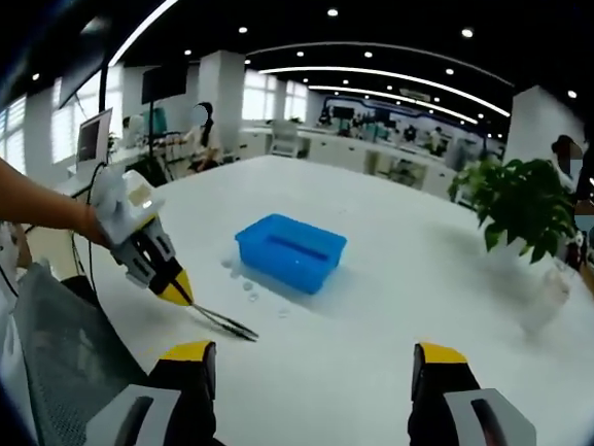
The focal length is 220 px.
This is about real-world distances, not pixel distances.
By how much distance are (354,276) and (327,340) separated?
0.146m

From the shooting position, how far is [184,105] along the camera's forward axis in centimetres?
374.9

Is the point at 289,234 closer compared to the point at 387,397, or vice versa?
the point at 387,397

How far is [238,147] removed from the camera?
343.1 centimetres

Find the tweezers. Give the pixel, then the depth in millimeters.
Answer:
(222, 321), 264 millimeters

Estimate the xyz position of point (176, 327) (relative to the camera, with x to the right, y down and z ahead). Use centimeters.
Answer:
(-16.8, 13.7, 24.2)

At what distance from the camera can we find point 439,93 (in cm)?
374.8

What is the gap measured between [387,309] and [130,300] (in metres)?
0.420

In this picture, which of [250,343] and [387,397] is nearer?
[387,397]

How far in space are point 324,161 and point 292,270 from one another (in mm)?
2669

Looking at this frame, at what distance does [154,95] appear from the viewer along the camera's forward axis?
136.5cm

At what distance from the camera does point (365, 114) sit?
192.48 inches

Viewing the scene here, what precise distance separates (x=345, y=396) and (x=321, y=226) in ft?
1.289

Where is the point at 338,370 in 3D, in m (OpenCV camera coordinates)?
(0.046, 0.173, 0.212)

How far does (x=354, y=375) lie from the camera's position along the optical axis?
205 mm

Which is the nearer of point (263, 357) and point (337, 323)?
point (263, 357)

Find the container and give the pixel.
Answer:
(289, 252)

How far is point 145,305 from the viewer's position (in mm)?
262

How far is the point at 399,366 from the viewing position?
0.212m
